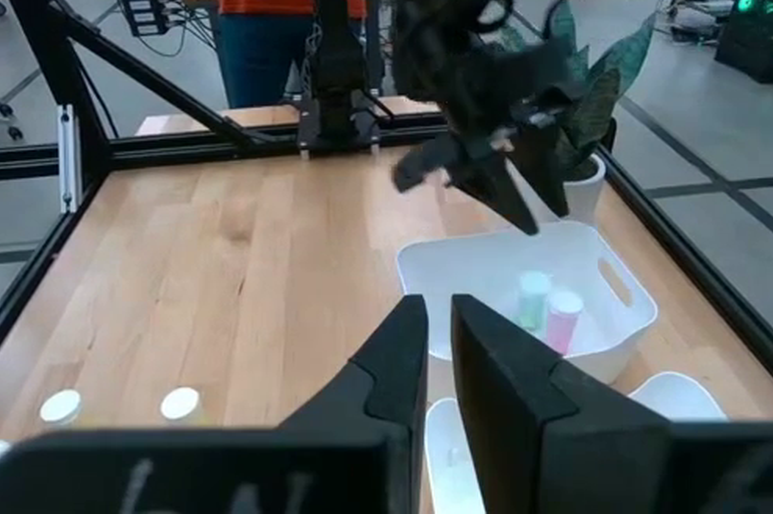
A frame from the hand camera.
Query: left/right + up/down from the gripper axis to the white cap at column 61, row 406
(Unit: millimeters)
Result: 253mm to the left, 194mm down
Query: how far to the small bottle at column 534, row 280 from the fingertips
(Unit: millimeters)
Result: 367mm
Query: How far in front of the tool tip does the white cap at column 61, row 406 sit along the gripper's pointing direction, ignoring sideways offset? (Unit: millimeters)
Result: 201mm
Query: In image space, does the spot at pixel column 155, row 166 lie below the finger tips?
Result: no
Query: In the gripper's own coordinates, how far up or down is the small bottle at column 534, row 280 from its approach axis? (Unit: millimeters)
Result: 148mm down
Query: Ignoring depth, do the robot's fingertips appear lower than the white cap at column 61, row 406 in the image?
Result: no
